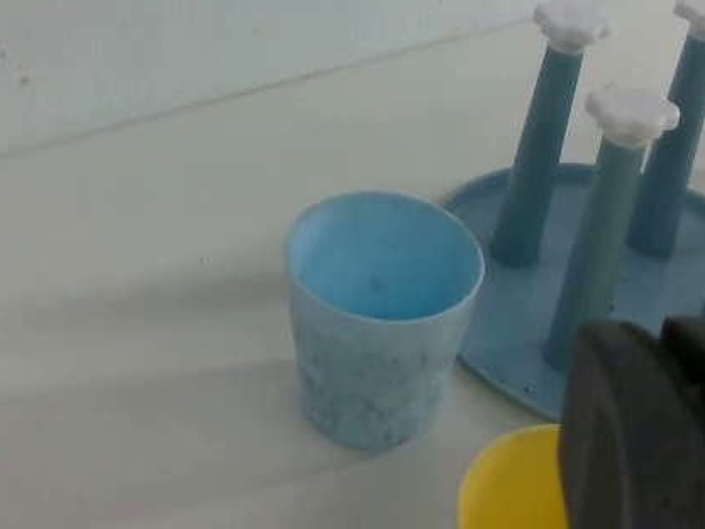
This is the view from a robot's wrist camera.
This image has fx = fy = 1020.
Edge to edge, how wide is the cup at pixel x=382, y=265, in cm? The cup at pixel x=382, y=265: about 7.0 cm.
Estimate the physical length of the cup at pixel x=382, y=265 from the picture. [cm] I'd put the cup at pixel x=382, y=265 at 10.9 cm.
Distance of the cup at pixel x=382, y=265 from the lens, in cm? The depth is 45.5 cm.
